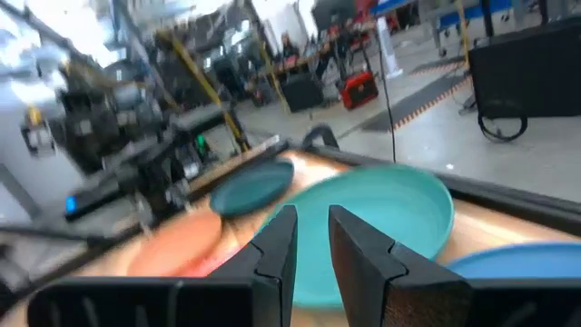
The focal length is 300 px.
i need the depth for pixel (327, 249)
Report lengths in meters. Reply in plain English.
About 0.38m from the camera.
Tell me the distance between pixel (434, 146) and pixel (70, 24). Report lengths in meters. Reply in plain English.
Roughly 4.17m in a straight line.
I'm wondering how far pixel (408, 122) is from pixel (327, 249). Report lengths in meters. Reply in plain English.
Around 2.75m.
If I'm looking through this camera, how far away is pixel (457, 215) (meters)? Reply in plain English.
The camera is 0.34m from pixel (457, 215).
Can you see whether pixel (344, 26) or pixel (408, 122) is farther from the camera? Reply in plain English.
The farther one is pixel (344, 26).
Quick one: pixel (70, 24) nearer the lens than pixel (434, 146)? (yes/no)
no
